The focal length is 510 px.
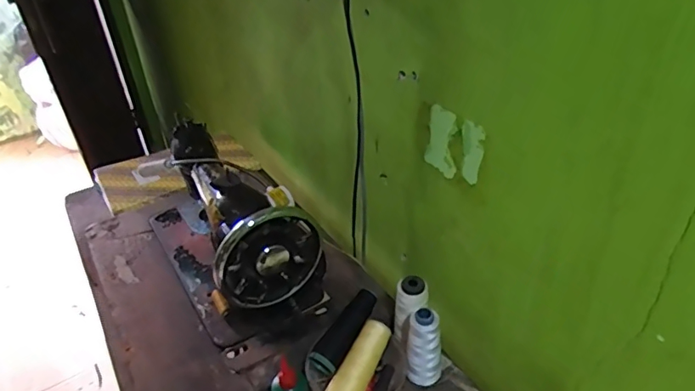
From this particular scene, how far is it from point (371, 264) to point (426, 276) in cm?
12.3

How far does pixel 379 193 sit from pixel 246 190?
0.689ft

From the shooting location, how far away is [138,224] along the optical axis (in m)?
0.94

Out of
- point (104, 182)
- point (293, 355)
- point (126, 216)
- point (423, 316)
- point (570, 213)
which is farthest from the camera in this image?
point (104, 182)

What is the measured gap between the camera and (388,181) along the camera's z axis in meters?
0.76

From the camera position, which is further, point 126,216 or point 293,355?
point 126,216

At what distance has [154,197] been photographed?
999 millimetres

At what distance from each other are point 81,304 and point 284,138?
126.0cm

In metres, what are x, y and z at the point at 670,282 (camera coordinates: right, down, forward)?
(0.264, 0.071, 0.416)

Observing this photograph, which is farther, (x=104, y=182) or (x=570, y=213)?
(x=104, y=182)

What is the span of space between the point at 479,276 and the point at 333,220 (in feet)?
1.29

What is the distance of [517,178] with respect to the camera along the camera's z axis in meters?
0.53

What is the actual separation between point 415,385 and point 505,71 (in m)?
0.40

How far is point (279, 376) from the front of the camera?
0.59 m

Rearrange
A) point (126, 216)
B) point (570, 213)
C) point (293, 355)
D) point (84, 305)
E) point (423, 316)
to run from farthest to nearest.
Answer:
point (84, 305) → point (126, 216) → point (293, 355) → point (423, 316) → point (570, 213)

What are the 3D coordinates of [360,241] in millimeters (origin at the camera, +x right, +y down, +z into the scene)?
(21, 75, 827)

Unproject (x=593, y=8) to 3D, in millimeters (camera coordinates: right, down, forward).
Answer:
(189, -144, 390)

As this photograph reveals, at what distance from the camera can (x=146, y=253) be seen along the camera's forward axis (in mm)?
872

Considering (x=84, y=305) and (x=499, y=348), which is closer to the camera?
(x=499, y=348)

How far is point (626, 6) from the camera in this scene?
0.37m

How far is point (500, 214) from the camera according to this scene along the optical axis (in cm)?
56.4

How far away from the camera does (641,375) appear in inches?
18.68

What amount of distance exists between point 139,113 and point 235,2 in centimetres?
118.1
